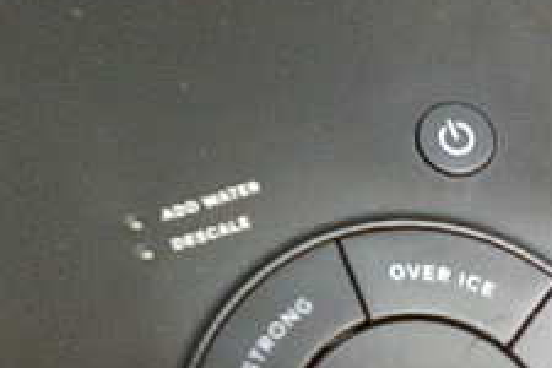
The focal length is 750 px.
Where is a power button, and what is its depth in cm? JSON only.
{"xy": [457, 143], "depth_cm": 11.5}
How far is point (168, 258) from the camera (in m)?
0.108
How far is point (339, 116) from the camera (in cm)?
11.5
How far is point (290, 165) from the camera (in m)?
0.113
